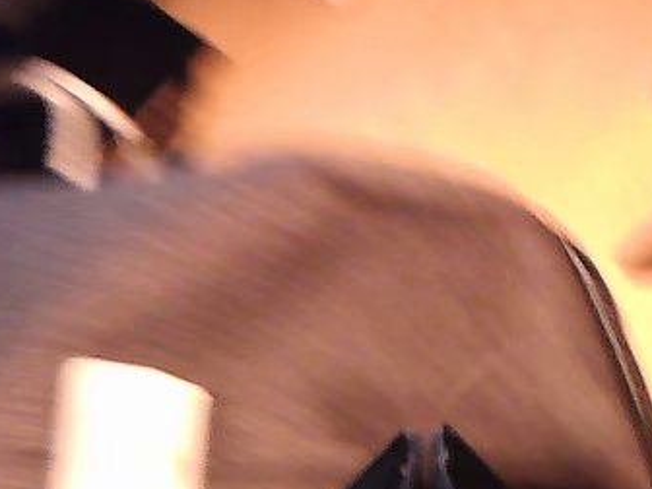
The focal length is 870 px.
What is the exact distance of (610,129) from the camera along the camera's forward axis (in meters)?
0.531

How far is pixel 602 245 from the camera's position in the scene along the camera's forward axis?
48.2 centimetres

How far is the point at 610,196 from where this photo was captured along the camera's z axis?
1.645 feet

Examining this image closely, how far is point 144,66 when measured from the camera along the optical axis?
25.69 inches

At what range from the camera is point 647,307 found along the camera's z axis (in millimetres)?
452

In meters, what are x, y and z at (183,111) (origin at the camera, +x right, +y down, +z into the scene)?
(-0.104, -0.098, 0.658)

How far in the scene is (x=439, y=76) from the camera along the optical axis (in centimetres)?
60.3

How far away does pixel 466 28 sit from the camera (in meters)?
0.621

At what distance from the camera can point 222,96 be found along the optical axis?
65.8 cm

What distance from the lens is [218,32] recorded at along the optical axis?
0.698 metres
